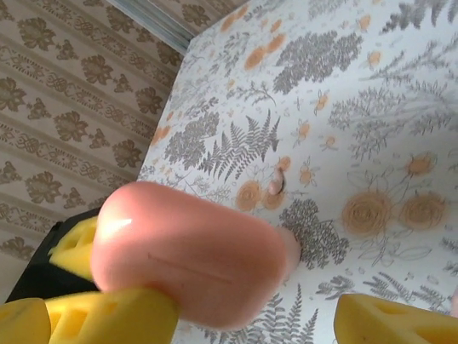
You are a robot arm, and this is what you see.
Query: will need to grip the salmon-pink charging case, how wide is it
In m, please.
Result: About 0.032 metres.
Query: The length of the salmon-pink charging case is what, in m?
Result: About 0.056 metres.
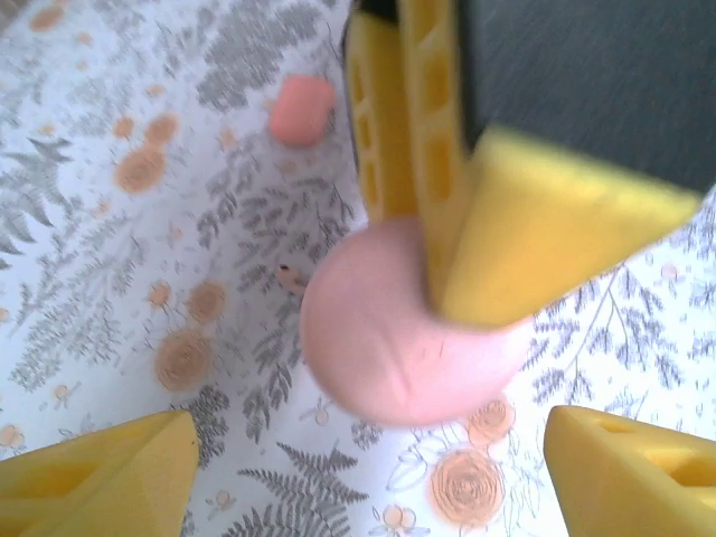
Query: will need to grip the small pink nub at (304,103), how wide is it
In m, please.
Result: About 0.044 metres.
